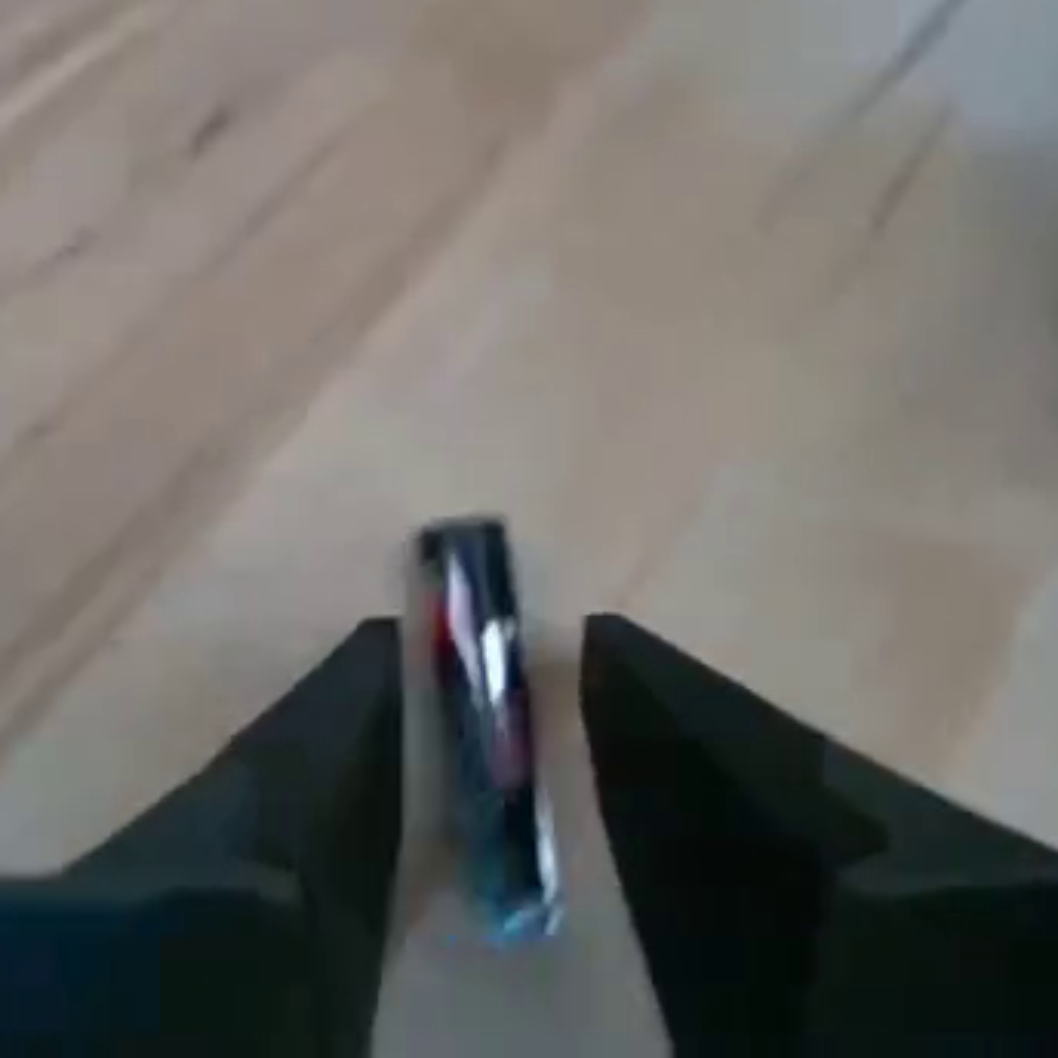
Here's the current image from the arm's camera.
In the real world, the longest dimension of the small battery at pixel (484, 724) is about 4.0 cm.
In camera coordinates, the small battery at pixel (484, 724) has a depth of 9.6 cm.
